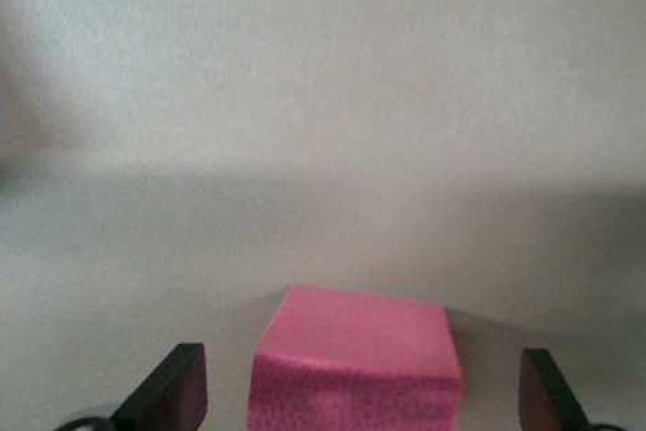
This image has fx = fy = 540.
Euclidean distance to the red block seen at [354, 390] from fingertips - 1.5 cm
